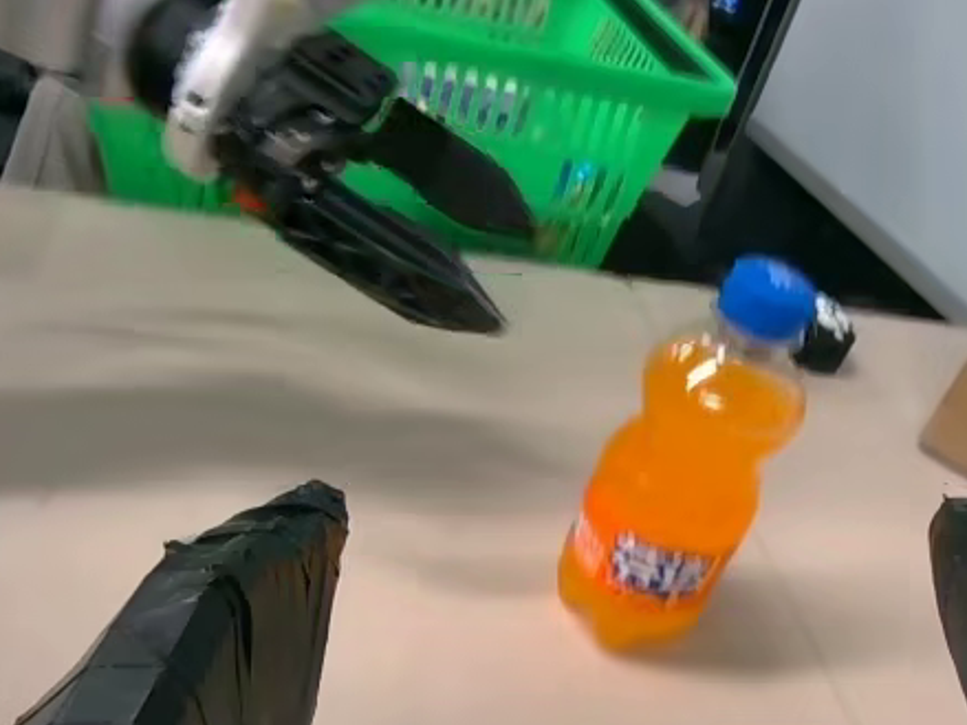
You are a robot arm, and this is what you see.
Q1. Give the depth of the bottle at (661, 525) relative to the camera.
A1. 303mm

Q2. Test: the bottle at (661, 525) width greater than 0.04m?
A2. yep

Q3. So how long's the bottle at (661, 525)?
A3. 154mm

